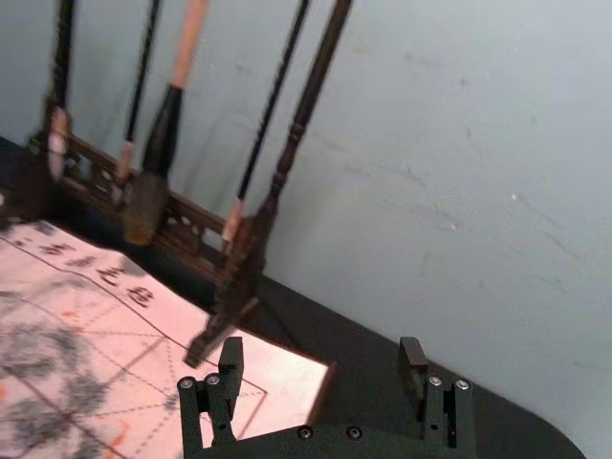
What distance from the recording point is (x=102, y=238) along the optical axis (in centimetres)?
41.6

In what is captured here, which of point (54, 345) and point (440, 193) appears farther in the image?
point (440, 193)

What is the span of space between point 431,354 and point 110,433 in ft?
1.088

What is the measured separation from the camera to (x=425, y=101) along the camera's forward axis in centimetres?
36.8

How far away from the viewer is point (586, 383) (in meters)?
0.389

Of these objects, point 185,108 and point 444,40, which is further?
point 185,108

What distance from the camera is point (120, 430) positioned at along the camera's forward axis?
24.3 cm

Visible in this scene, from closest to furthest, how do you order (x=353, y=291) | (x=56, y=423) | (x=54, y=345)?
(x=56, y=423) → (x=54, y=345) → (x=353, y=291)

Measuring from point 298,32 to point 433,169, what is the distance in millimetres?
200

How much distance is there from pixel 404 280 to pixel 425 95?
196 millimetres

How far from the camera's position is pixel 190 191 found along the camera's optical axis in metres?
0.474

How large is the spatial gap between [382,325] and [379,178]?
0.172 meters

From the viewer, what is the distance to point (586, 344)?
0.379 metres

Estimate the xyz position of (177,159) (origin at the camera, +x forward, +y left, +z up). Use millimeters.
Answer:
(470, 158, 88)

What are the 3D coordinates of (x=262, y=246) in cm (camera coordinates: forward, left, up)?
(31.3, 3.4, -1.4)

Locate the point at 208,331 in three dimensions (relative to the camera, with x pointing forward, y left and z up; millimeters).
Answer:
(308, 78, -84)

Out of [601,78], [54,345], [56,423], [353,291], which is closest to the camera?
[56,423]

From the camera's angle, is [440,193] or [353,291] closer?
[440,193]

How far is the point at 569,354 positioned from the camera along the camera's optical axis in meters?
0.386

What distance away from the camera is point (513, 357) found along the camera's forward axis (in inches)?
15.91

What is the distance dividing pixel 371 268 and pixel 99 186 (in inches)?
11.77

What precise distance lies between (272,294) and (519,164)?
11.39 inches

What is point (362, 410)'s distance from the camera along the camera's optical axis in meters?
0.328
